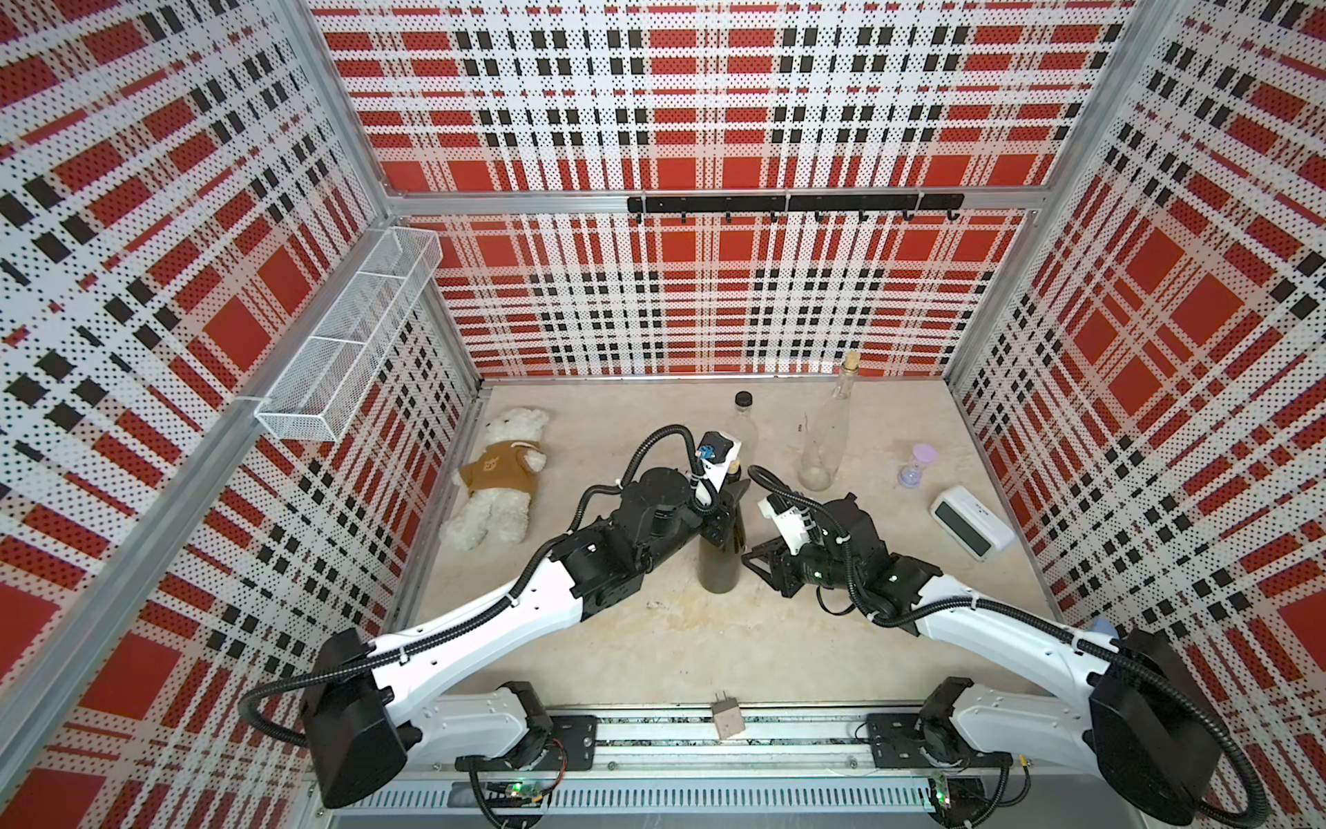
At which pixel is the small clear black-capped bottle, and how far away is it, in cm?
(743, 399), 84.3 cm
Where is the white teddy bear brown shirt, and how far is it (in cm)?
(498, 481), 98.1 cm
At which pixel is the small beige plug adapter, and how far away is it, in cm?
(728, 719), 75.0 cm
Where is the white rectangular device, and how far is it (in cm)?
(954, 510), 93.1 cm
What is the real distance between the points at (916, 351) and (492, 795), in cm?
120.2
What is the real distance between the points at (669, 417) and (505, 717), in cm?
69.1
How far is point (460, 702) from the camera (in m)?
0.557
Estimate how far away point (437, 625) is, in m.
0.450
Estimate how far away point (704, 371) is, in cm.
129.1
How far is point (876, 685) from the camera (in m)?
0.804
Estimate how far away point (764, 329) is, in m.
1.199
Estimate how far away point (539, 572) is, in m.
0.510
